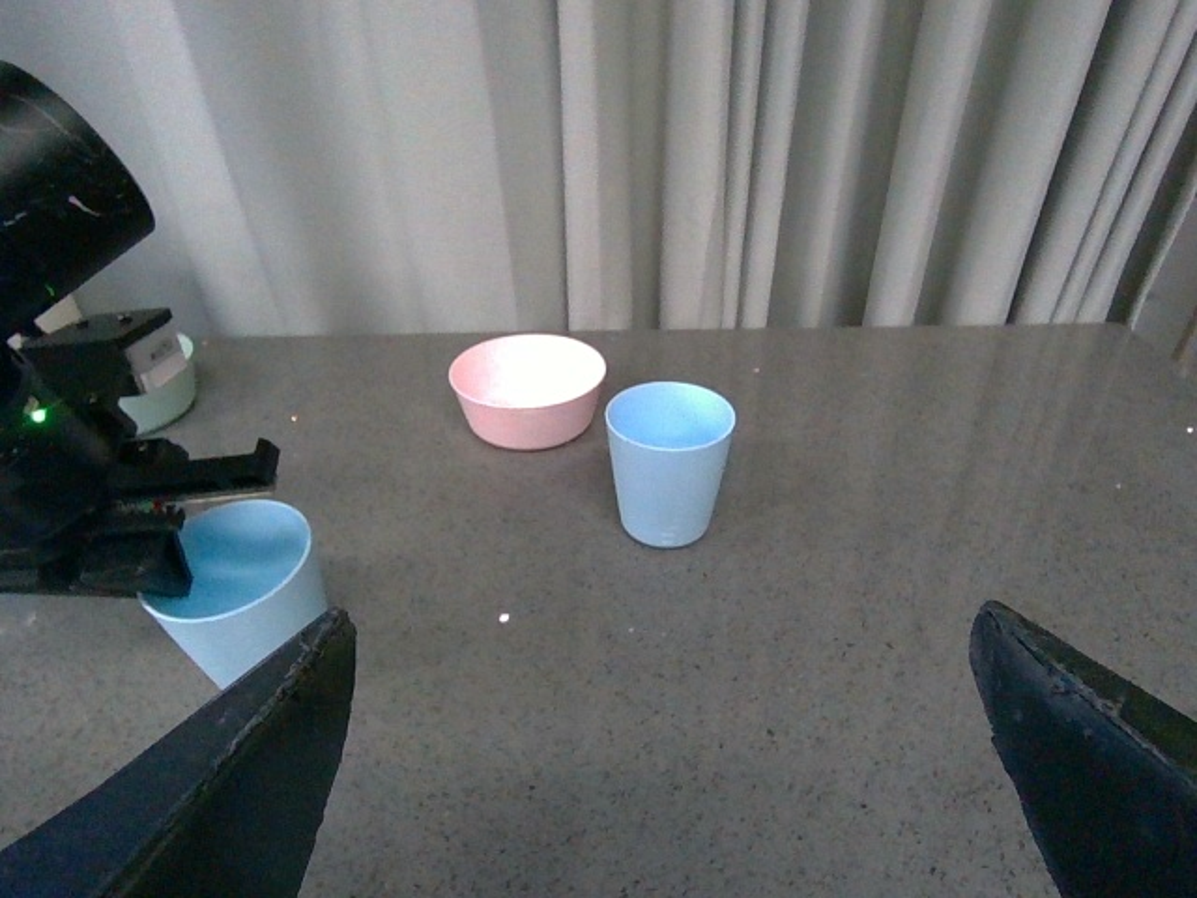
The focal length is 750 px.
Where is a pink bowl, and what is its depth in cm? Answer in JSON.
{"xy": [526, 388], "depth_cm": 63.0}
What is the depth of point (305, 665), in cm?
8.4
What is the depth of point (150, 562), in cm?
29.5
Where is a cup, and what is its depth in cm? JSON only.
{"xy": [670, 429], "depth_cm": 48.4}
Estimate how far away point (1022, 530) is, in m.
0.482
